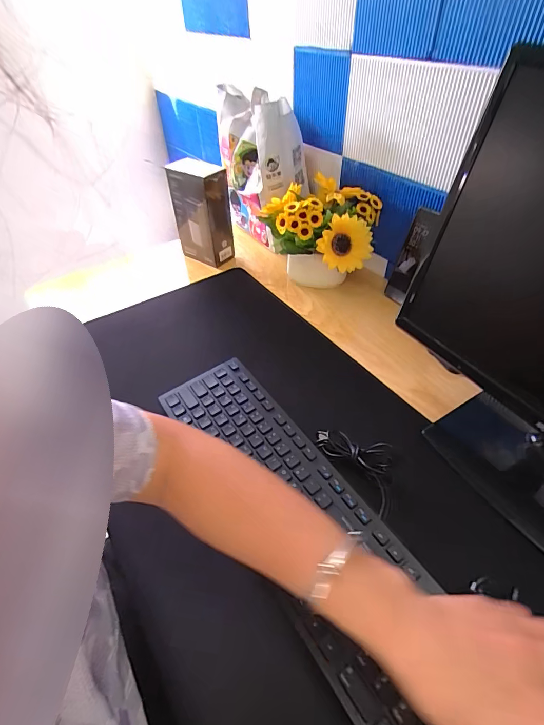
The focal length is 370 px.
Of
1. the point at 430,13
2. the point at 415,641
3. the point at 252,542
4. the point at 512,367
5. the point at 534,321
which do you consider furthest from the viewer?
the point at 512,367

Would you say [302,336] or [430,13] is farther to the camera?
[302,336]

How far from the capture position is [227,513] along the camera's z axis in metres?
0.29

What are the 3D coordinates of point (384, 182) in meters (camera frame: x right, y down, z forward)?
(0.198, -0.317, 0.649)

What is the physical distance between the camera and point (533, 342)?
1.946 ft

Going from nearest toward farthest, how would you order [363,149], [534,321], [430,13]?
[430,13], [534,321], [363,149]

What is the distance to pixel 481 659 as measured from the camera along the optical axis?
22.4 cm

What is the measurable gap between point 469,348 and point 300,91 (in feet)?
2.17

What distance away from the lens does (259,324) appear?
0.68 meters

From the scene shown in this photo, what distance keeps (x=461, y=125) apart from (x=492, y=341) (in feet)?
1.29

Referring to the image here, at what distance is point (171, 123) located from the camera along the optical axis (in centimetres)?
123.7

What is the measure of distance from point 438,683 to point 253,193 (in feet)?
2.49

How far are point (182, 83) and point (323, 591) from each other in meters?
1.27

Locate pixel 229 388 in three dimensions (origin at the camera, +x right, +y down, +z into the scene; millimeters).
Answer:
(-59, 36, 510)

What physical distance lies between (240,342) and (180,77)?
0.87 metres

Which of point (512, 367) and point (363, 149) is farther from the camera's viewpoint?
point (363, 149)

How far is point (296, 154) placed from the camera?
70.2 cm

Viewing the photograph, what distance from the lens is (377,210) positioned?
25.69 inches

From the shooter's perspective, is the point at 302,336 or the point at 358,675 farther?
the point at 302,336

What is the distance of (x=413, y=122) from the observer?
722mm

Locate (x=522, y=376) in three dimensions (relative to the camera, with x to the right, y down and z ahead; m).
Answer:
(0.435, 0.025, 0.641)

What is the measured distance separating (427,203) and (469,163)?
0.26 metres

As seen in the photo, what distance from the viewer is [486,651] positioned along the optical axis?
8.94 inches
